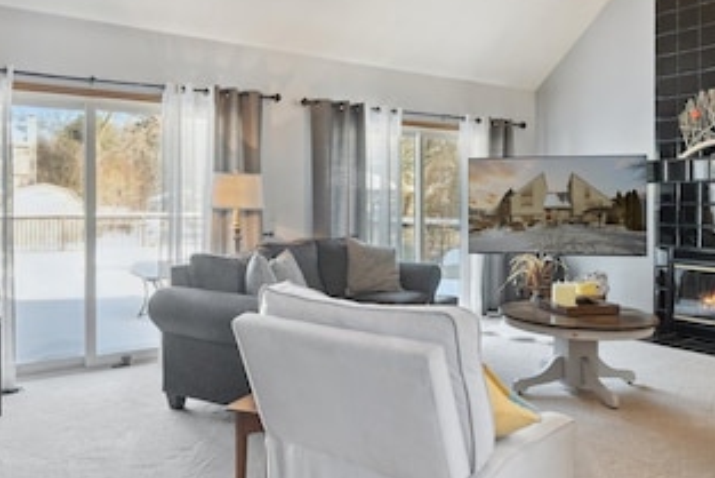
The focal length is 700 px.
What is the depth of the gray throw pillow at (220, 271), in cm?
432.4
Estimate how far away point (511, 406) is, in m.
2.09
